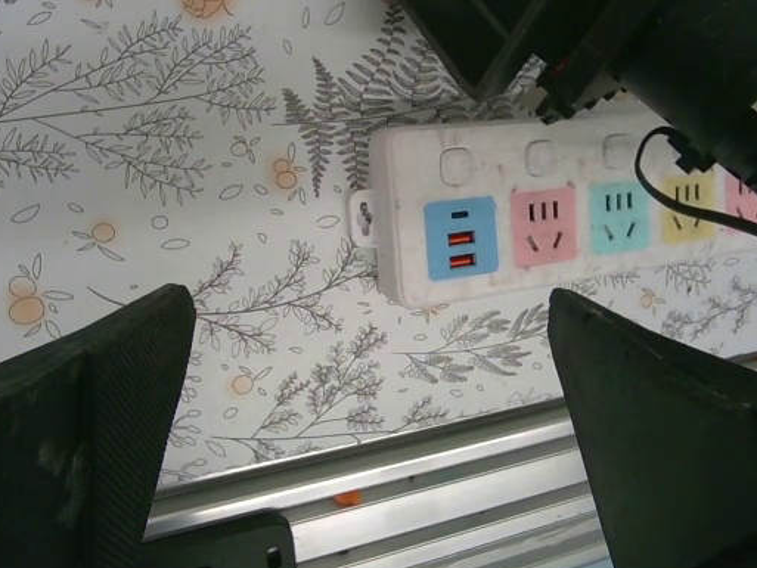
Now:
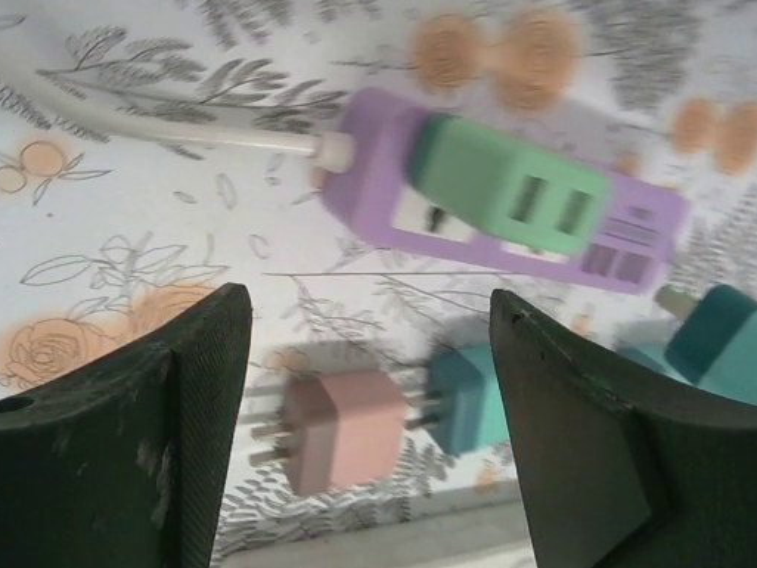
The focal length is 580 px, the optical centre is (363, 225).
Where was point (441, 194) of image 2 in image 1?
out of view
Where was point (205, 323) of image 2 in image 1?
on the gripper
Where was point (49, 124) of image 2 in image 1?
out of view
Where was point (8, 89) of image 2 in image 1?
out of view
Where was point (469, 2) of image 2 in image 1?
out of view
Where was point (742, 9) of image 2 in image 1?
out of view
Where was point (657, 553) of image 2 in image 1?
on the gripper
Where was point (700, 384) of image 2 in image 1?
on the gripper
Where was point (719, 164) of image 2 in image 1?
out of view
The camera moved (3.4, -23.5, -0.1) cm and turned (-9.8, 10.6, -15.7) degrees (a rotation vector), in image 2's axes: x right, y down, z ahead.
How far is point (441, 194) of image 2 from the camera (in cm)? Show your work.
Match in image 1: out of view, so can't triangulate
Estimated depth ~ 17.1 cm
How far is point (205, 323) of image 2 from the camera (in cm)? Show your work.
Match in image 1: it moves with the camera, so can't triangulate
Estimated depth ~ 11.2 cm
